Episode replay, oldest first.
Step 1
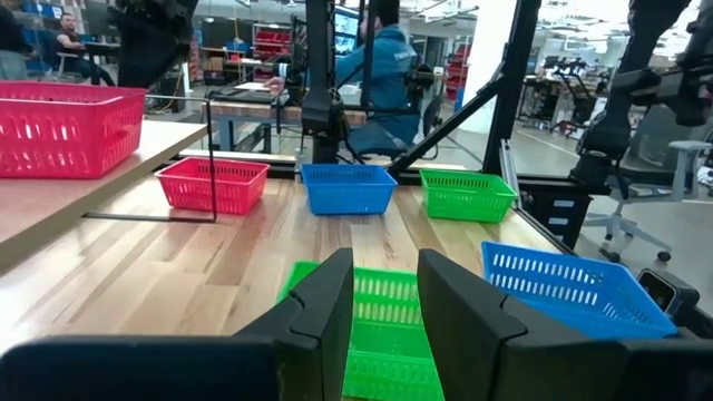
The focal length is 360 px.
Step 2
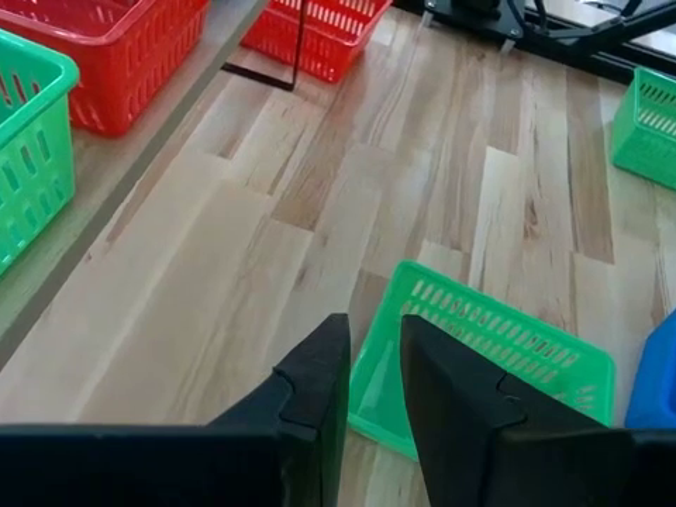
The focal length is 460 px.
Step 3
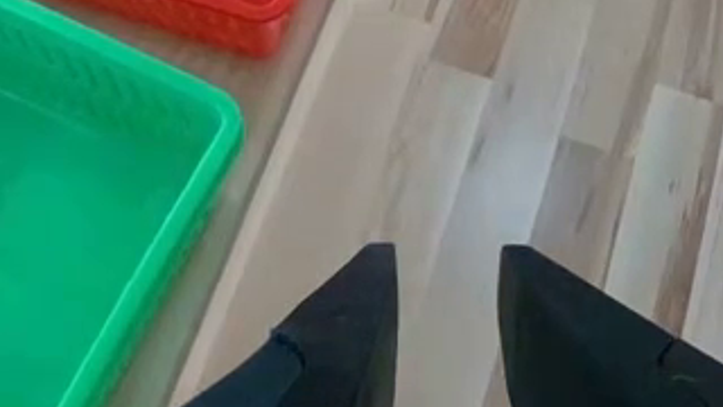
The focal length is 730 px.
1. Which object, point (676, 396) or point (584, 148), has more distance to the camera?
point (584, 148)
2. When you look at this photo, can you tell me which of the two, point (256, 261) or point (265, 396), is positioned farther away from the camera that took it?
point (256, 261)
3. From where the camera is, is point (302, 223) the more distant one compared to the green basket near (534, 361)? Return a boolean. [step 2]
true
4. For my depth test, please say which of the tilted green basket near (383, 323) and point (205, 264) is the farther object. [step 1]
point (205, 264)
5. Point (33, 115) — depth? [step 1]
23.5 centimeters
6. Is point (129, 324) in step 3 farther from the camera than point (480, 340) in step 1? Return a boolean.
true
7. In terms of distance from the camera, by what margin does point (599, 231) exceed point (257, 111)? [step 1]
58.2 centimeters
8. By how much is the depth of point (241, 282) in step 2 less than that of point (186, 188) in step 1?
21.8 centimeters
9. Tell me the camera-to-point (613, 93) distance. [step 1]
70.8 centimeters
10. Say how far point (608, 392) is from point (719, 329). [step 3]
35.6 centimeters
